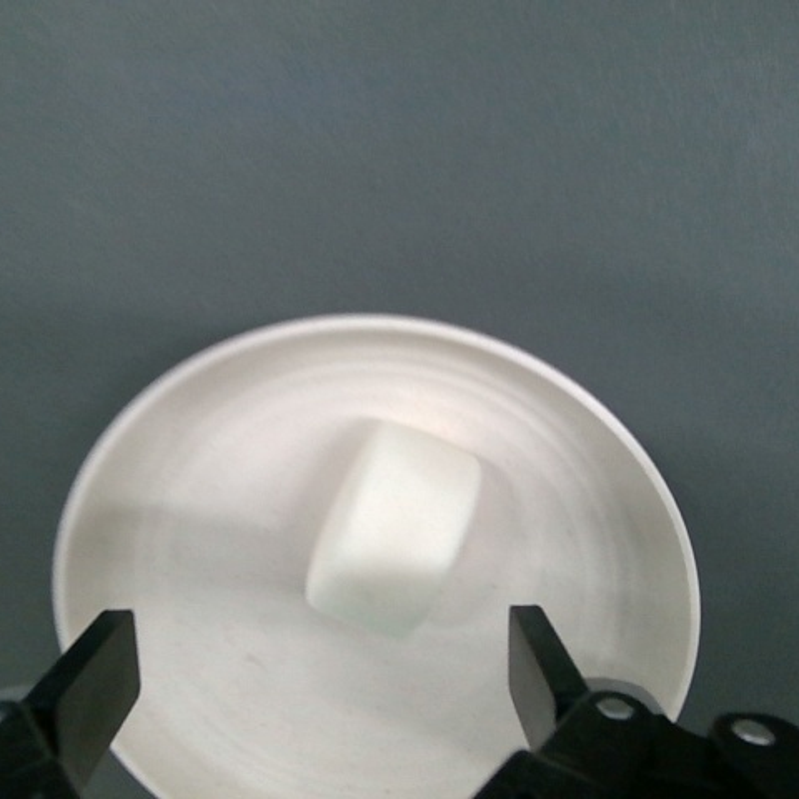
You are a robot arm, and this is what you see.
- Distance from the jaw tips to the plate at <270, 699> along the approach axis in meters?
= 0.062
- Where does the plate at <270, 699> sit, left or right, with respect to the gripper?
= left
- Estimate the vertical offset, in the gripper's own frame, from the end-effector axis to the plate at <270, 699>. I need it in meters. Use signs: + is up.
= -0.048
